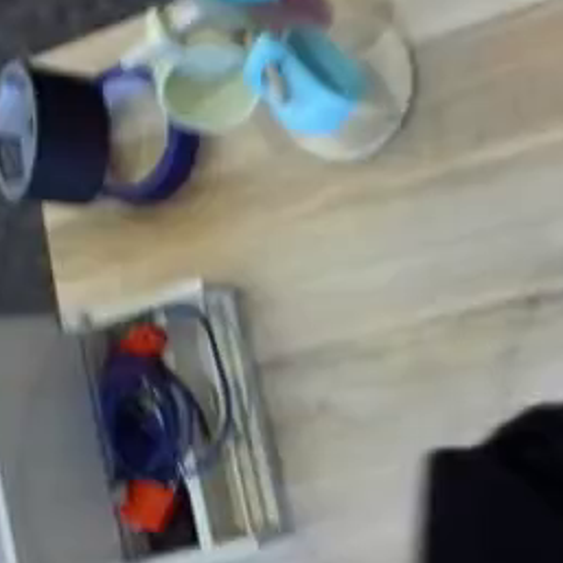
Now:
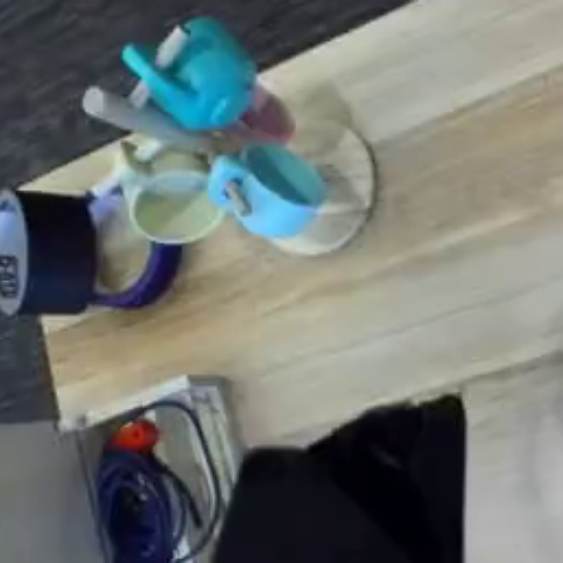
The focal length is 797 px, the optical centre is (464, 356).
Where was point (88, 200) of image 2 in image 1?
[104, 79]
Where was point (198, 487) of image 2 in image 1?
[206, 398]
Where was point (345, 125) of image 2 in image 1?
[385, 21]
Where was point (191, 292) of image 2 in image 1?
[207, 190]
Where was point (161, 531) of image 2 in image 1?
[166, 442]
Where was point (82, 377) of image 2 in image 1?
[85, 275]
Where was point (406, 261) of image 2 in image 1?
[441, 175]
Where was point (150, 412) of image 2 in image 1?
[160, 316]
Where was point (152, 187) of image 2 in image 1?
[184, 63]
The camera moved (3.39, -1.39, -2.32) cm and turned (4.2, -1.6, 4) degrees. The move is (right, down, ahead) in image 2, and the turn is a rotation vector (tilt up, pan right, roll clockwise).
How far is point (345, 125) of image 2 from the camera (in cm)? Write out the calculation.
Same point in image 1: (385, 21)
Lens distortion: small
Without the rotation = (385, 21) rotated by (-4.2, 1.6, -4) degrees = (389, 94)
Disparity in x = 389 - 345 = 44 px
Pixels from centre = 389 - 464 = -75 px
Depth = (focal length × move right - pixels from centre × move ahead) / disparity = (797 × 3.39 - (-75) × (-2.32)) / 44 = (2701.83 - 174) / 44 = 2527.83 / 44 = 57.5 cm
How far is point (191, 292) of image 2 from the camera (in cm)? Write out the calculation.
Same point in image 1: (207, 190)
Lens distortion: small
Without the rotation = (207, 190) rotated by (-4.2, 1.6, -4) degrees = (225, 268)
Disparity in x = 225 - 191 = 34 px
Pixels from centre = 225 - 464 = -239 px
Depth = (focal length × move right - pixels from centre × move ahead) / disparity = (797 × 3.39 - (-239) × (-2.32)) / 34 = (2701.83 - 554.48) / 34 = 2147.35 / 34 = 63.2 cm
